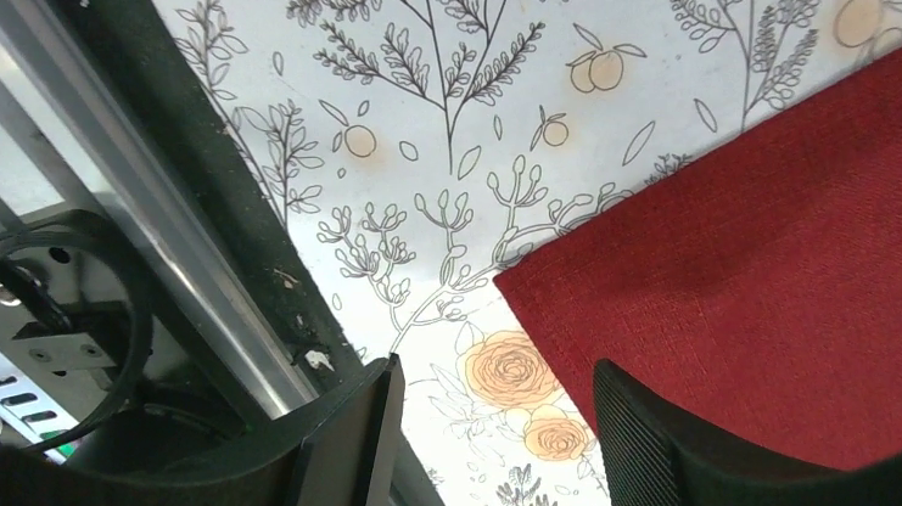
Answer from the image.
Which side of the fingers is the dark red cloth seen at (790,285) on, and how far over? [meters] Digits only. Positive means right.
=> 0.095
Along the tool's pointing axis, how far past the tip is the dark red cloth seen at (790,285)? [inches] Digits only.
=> 1.1
